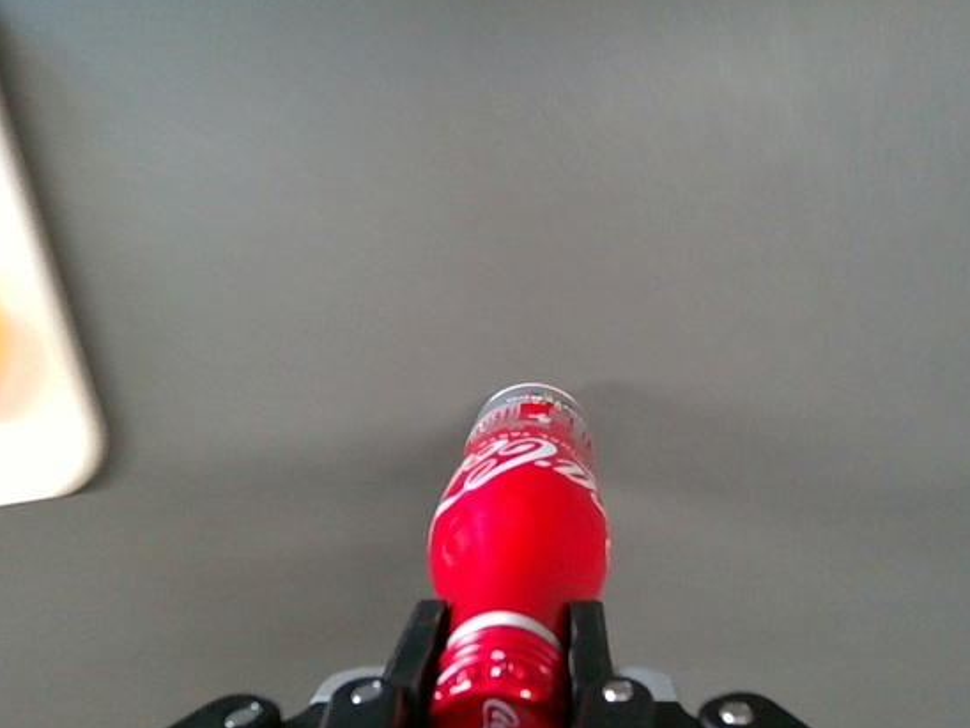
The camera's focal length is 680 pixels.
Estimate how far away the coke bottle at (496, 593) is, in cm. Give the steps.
Real size ≈ 3.8 cm
Edges: (437, 593), (598, 595)
Size in the image = √((598 - 437)² + (595 - 593)²) = 161 px
Distance from the camera = focal length × real size / size in the image = 680 × 3.8 / 161 = 16.0 cm
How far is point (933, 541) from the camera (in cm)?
34.1
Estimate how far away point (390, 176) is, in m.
0.312
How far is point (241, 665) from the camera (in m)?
0.365
